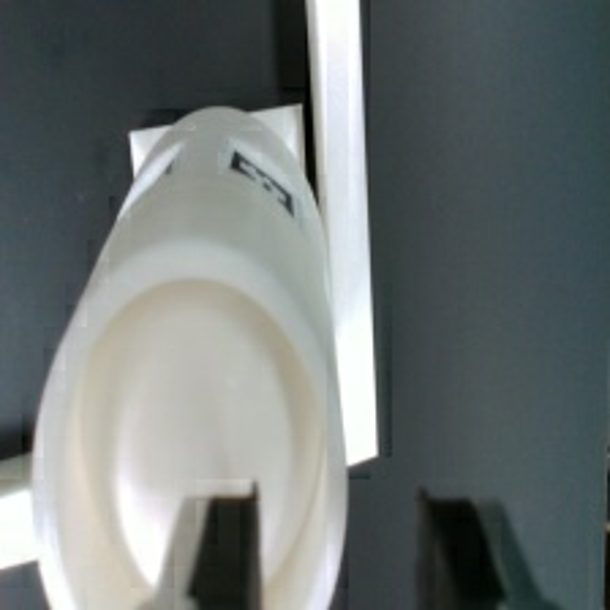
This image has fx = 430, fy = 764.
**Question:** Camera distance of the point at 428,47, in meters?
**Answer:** Close to 0.236 m.

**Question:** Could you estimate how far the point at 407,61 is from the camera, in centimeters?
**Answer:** Depth: 23.6 cm.

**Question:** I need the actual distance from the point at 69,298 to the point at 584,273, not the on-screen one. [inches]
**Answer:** My estimate is 11.7 in.

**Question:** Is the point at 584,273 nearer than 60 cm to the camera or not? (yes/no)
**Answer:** yes

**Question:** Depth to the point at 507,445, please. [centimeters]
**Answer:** 27.3 cm.

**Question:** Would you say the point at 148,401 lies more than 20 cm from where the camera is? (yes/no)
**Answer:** no

